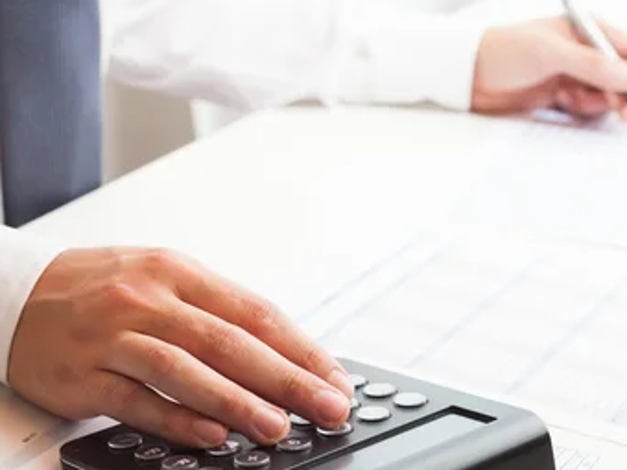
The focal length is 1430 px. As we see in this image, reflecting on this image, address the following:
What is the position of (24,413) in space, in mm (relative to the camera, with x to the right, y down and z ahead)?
(-152, 94, 746)

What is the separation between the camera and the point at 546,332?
0.84 metres

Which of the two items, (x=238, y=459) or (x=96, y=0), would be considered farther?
(x=96, y=0)

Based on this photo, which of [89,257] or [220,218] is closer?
[89,257]

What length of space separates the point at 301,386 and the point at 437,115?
59 cm

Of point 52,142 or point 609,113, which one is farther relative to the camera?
point 609,113

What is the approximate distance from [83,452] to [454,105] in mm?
650

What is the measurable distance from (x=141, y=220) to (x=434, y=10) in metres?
0.97

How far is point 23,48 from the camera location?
3.28 ft

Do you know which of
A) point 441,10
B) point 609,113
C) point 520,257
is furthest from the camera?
point 441,10

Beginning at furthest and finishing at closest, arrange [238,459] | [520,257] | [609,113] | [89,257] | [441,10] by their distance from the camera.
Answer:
1. [441,10]
2. [609,113]
3. [520,257]
4. [89,257]
5. [238,459]

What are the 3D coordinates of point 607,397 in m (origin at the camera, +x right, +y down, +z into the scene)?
(0.16, 0.09, 0.77)

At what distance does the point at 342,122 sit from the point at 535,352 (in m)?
0.44

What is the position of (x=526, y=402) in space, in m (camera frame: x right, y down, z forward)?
(0.11, 0.09, 0.76)

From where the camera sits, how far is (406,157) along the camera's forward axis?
113 centimetres

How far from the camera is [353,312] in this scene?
86 cm

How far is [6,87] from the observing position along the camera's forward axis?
3.30ft

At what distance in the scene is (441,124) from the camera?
1217mm

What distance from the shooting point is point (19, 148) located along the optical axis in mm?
1022

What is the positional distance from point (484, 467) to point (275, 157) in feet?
1.68

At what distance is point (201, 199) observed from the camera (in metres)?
1.04

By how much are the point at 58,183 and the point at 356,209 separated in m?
0.22

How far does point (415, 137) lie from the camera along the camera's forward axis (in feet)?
3.88
